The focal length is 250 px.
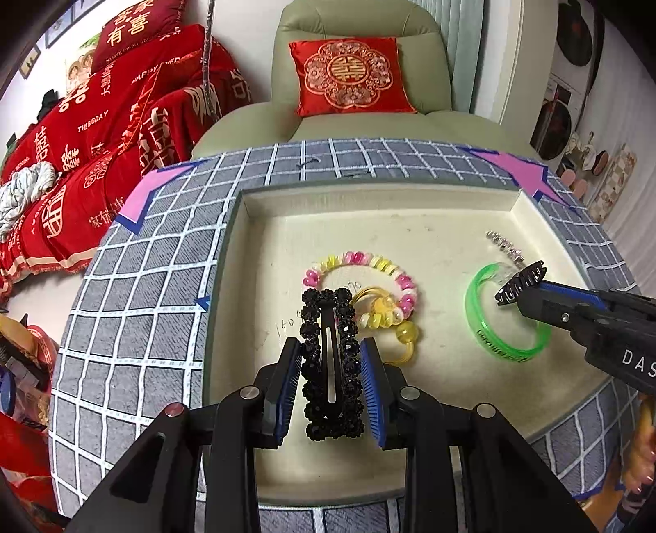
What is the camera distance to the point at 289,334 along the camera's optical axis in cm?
15.1

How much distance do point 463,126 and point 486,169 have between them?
0.523 m

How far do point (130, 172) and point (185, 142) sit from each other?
25.7 cm

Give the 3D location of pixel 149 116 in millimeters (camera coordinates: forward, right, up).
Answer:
(474, -530, 478)

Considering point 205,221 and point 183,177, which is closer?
point 205,221

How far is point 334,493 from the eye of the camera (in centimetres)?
9.2

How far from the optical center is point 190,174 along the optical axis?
29.0 cm

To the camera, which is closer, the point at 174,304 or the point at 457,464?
the point at 457,464

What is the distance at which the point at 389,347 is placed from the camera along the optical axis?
14.3 centimetres

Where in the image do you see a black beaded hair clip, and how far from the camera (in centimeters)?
[331,365], 12.0 centimeters

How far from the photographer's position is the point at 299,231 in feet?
0.674

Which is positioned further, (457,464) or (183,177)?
(183,177)

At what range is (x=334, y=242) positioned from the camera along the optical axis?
7.76 inches

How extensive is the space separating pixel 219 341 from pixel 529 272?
0.641ft

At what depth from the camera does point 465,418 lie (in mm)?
65

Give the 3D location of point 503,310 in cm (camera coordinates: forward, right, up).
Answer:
(15.6, 12.8, -2.3)

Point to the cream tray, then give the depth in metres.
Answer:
(369,197), 0.210 metres

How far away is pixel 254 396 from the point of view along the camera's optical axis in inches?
2.94

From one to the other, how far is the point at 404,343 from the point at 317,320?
0.054 metres
